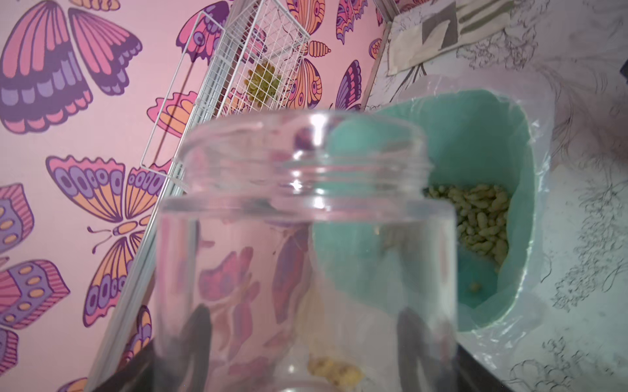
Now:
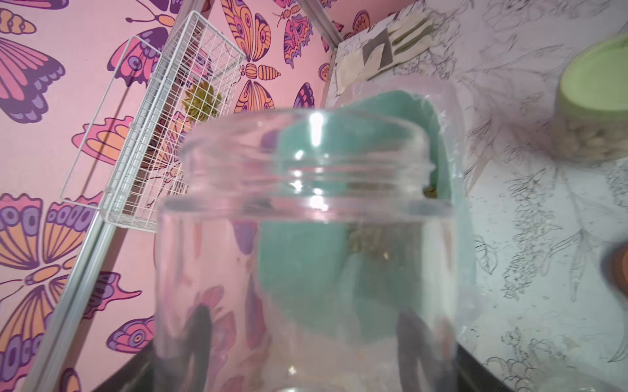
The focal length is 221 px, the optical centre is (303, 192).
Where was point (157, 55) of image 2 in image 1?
[218, 30]
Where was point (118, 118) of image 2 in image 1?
[183, 93]
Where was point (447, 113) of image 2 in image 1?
[541, 123]
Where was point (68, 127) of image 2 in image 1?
[144, 101]
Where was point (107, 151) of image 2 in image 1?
[174, 124]
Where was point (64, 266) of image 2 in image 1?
[141, 223]
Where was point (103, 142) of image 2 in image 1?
[171, 116]
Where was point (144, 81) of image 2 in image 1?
[206, 57]
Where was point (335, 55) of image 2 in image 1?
[388, 30]
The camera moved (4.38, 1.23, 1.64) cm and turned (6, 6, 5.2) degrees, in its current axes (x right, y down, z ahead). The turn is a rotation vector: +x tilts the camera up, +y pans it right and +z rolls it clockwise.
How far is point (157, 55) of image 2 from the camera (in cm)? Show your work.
In image 1: (218, 30)
Lens distortion: small, but non-square pixels can throw off triangulation
Depth ≈ 42.0 cm
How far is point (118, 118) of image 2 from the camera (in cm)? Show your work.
In image 1: (183, 93)
Lens distortion: small, but non-square pixels can throw off triangulation
Depth ≈ 38.2 cm
